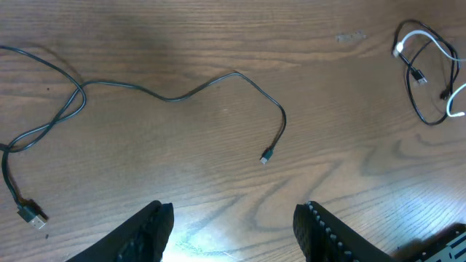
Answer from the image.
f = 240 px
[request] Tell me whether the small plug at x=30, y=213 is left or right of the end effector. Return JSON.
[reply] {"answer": "left"}
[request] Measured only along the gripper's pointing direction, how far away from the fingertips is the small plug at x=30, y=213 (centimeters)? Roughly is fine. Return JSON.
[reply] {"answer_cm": 12}
